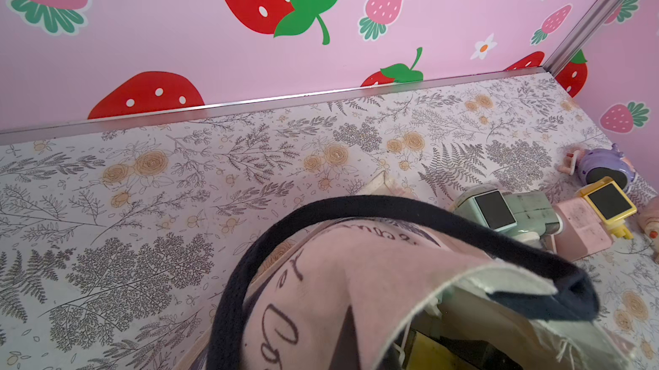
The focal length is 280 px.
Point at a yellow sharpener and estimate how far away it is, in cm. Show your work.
Location: (604, 195)
Edges: (600, 218), (627, 197)
Span in pixels = sqrt((627 - 600)^2 + (218 - 197)^2) = 34 px
Real span: about 5.0 cm
Depth = focal length * real span / span in pixels = 280 * 5.0 / 34 = 41.2 cm
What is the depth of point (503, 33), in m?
0.585
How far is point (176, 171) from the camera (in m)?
0.388
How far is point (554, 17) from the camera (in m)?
0.606
